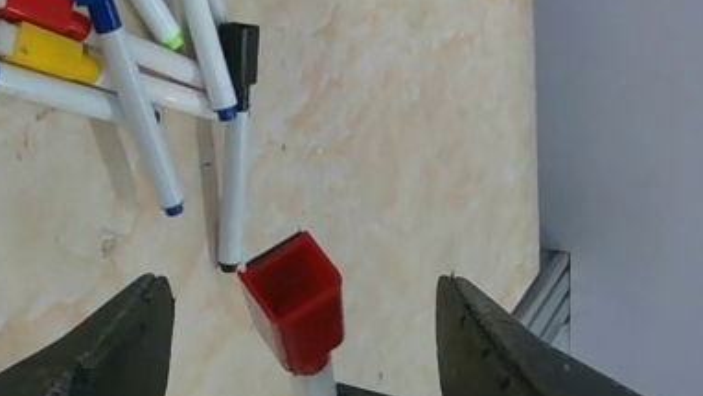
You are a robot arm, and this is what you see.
**Distance of the red pen cap at <289, 279> from the lens?**
0.126 meters

**How wide do my fingers need to spread to hold the red pen cap at <289, 279>?**
0.015 meters

